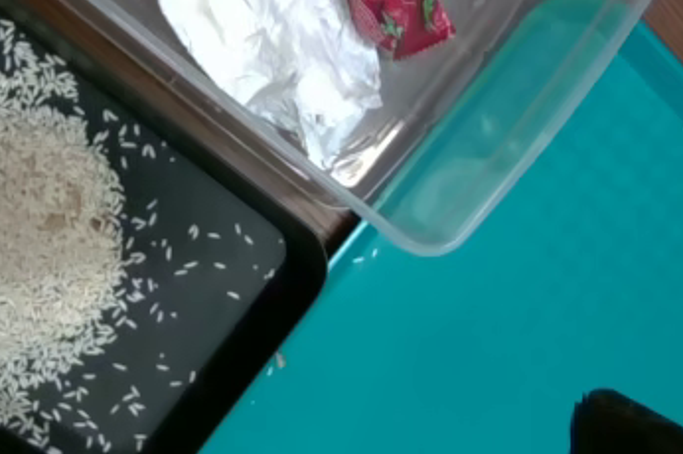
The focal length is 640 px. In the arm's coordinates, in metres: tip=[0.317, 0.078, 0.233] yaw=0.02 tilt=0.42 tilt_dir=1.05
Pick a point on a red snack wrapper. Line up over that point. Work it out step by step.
Red snack wrapper: pixel (395, 8)
Where the gripper would land: (163, 208)
Gap right in the image ≈ 0.101 m
Gap up in the image ≈ 0.095 m
Image right, in the arm's axes = (cos(yaw), sin(yaw)) = (cos(0.02), sin(0.02)) = (1.000, 0.020)
Image up, in the arm's axes = (-sin(yaw), cos(yaw)) = (-0.020, 1.000)
Move = gap right × image right + gap up × image up = 0.101 × (1.000, 0.020) + 0.095 × (-0.020, 1.000) = (0.099, 0.097) m
Goal = tip + move = (0.317, 0.078) + (0.099, 0.097) = (0.416, 0.175) m
Distance to move = √(0.099² + 0.097²) = 0.139 m
Lined up already (within 0.02 m)? 0.139 ≥ 0.02, so no
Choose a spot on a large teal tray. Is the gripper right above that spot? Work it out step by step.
Large teal tray: pixel (650, 277)
Where the gripper would land: (163, 208)
Gap right in the image ≈ 0.295 m
Gap up in the image ≈ -0.048 m
Image right, in the arm's axes = (cos(yaw), sin(yaw)) = (cos(0.02), sin(0.02)) = (1.000, 0.020)
Image up, in the arm's axes = (-sin(yaw), cos(yaw)) = (-0.020, 1.000)
Move = gap right × image right + gap up × image up = 0.295 × (1.000, 0.020) + (-0.048) × (-0.020, 1.000) = (0.296, -0.042) m
Goal = tip + move = (0.317, 0.078) + (0.296, -0.042) = (0.613, 0.036) m
Distance to move = √(0.296² + (-0.042)²) = 0.299 m
Lined up (within 0.02 m)? 0.299 ≥ 0.02, so no
